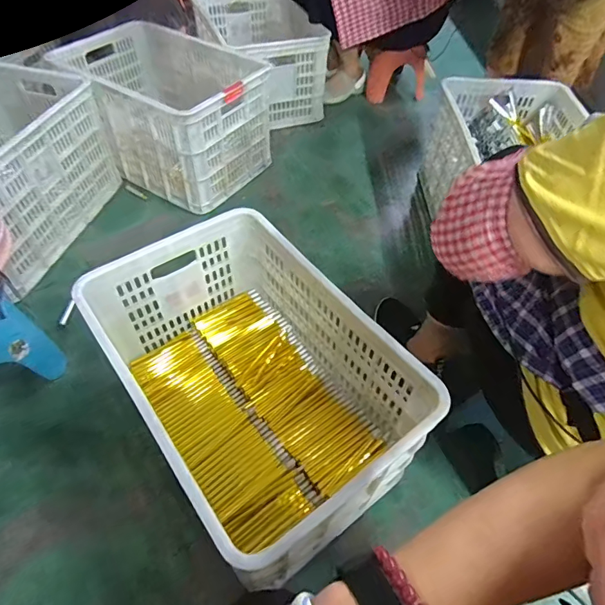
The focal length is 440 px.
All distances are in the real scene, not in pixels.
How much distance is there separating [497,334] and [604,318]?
167 mm

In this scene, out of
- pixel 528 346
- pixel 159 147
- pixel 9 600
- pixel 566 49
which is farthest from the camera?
pixel 566 49

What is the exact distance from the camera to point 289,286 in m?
0.841

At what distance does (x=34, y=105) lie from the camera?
117.8 centimetres

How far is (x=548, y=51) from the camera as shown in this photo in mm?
1337

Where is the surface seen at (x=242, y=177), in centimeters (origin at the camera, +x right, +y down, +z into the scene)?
(-18.3, -38.6, 134.3)

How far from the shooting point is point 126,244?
1.166 m

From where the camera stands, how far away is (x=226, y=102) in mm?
1109

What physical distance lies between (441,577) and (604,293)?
330 mm

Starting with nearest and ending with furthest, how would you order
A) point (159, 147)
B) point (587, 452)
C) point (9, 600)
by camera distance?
1. point (587, 452)
2. point (9, 600)
3. point (159, 147)

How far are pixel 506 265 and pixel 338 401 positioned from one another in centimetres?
51.3

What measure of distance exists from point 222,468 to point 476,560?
72.3cm

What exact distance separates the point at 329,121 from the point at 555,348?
1.332 meters

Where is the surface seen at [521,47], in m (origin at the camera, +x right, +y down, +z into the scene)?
(0.695, -0.812, 1.387)

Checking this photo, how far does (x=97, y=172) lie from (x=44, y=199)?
0.224m

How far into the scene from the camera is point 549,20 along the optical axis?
128.8 cm

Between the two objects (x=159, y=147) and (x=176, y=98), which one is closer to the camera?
(x=159, y=147)

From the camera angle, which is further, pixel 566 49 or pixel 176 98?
pixel 176 98

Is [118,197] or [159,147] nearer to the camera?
[159,147]

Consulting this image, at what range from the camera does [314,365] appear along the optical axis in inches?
35.04

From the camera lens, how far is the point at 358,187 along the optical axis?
137.0 centimetres

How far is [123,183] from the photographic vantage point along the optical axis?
4.334 feet

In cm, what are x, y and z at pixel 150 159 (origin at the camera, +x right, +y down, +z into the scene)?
(-43.1, -40.4, 123.4)
